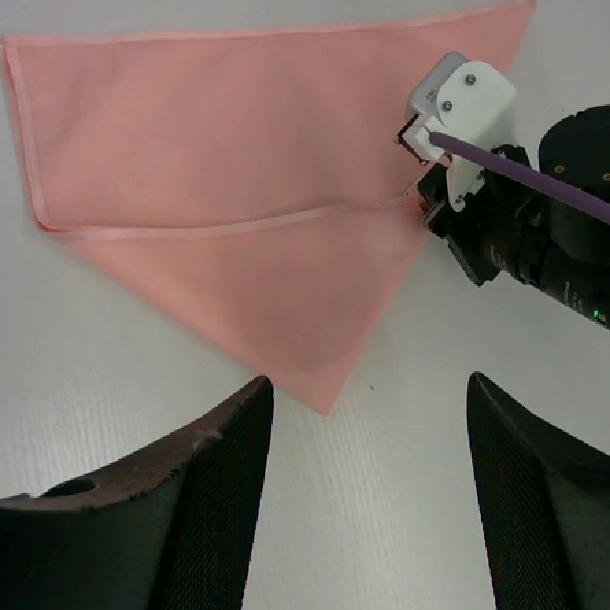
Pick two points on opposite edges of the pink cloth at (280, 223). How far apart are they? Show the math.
Physical size ≈ 30.1 cm
Opposite edges: (267, 30), (292, 394)
Size in the image = √((292 − 267)² + (394 − 30)²) = 365 px
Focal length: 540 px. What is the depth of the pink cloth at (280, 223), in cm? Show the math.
Depth = focal length × physical size / size in the image = 540 × 30.1 / 365 = 44.5 cm
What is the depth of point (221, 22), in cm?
43.4
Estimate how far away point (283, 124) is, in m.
0.440
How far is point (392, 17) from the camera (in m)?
0.487
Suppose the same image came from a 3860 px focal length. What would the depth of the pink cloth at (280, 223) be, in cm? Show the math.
Depth = focal length × physical size / size in the image = 3860 × 30.1 / 365 = 318.3 cm
